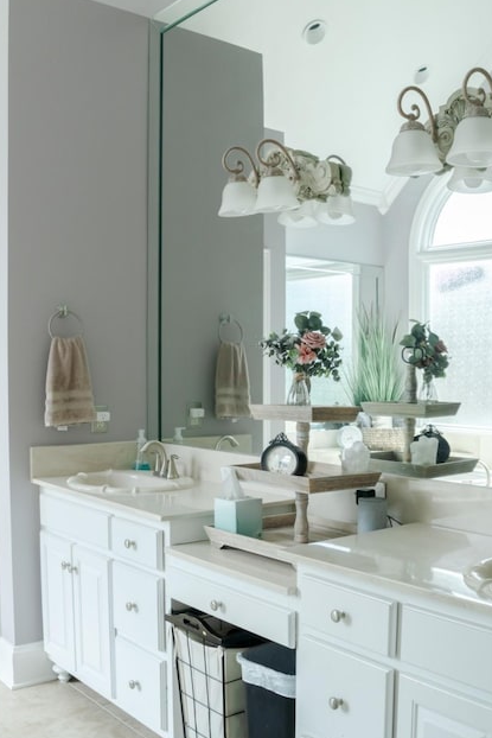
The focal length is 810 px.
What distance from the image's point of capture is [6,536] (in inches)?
135

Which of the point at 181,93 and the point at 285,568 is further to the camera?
the point at 181,93

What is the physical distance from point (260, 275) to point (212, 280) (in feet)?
1.31

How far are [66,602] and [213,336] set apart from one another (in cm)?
123

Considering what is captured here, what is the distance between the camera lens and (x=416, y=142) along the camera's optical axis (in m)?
2.39

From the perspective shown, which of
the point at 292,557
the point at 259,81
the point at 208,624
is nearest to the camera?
the point at 292,557

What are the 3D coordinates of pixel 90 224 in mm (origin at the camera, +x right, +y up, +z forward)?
(-663, 613, 3562)

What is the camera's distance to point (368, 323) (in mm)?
2620

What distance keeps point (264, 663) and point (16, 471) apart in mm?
1592

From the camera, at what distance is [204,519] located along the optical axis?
8.86 feet

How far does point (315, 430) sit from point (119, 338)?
4.20 ft

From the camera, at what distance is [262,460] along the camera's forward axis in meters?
2.57

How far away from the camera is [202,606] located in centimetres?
247

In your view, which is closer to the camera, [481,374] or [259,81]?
[481,374]

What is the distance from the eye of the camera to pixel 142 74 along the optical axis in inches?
146

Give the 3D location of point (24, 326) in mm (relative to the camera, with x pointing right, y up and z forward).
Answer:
(-908, 169, 3396)

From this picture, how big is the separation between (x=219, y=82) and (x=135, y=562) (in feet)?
6.37

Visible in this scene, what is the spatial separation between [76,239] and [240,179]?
814 mm

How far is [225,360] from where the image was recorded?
11.0 ft

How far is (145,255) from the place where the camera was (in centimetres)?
370

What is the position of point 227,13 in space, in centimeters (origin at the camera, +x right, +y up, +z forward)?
(-7, 140, 332)

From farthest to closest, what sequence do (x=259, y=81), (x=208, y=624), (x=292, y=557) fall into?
(x=259, y=81)
(x=208, y=624)
(x=292, y=557)

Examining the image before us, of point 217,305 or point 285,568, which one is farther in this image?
point 217,305
